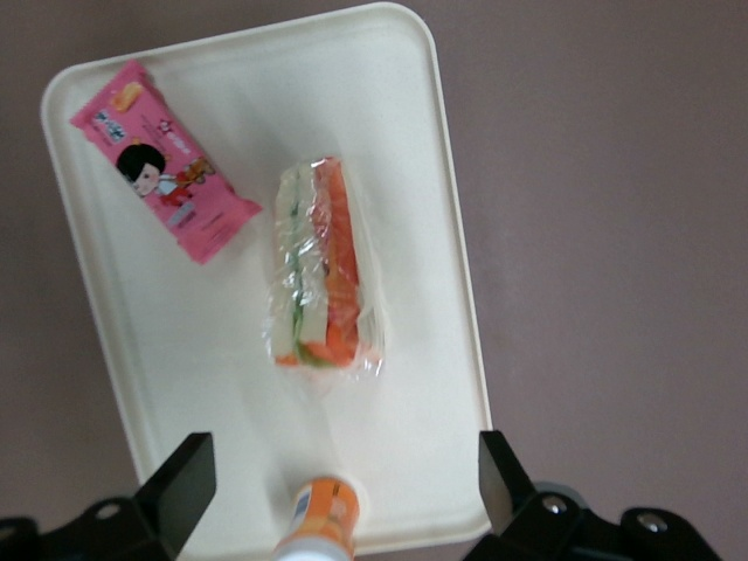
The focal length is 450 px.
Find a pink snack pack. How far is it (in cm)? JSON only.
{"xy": [129, 122], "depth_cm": 27.4}
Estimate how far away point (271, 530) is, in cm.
35.1
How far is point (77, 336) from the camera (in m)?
0.33
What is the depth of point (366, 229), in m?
0.32
